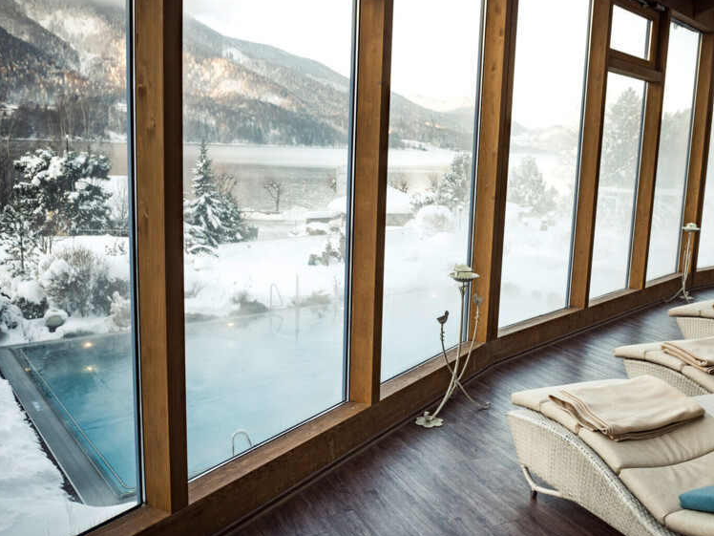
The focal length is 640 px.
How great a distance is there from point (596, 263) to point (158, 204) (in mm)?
4913

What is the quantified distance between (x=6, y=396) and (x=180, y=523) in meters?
0.85

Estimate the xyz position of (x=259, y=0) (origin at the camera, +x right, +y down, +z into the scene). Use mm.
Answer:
(-431, -1183, 2835)

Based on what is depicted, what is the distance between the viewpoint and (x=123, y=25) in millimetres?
2279

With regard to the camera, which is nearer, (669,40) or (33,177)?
(33,177)

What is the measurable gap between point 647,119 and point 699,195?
5.01 feet

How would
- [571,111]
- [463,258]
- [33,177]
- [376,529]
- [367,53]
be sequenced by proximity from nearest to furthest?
[33,177]
[376,529]
[367,53]
[463,258]
[571,111]

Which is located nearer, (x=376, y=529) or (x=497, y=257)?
(x=376, y=529)

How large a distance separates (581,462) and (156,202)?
2003mm

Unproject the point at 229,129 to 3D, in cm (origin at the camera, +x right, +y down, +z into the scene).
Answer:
(-54, -59, 275)

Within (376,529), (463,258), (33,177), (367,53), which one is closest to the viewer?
(33,177)

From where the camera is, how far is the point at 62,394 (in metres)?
2.26

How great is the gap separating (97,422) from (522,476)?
80.6 inches

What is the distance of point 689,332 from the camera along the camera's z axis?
16.3 ft

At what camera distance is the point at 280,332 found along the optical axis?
3148 millimetres

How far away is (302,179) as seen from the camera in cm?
315

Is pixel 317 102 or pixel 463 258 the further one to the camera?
pixel 463 258

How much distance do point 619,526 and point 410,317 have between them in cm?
186

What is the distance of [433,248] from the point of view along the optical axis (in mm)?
4218

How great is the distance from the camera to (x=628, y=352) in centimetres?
398

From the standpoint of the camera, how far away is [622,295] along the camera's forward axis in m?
6.46

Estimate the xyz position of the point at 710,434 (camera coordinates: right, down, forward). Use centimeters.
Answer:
(159, 75, 280)

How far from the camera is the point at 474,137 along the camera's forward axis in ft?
14.9
